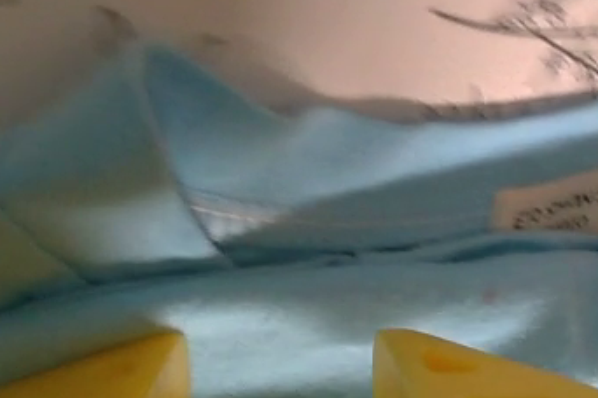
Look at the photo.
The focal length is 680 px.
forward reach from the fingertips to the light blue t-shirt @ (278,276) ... 0.2 inches
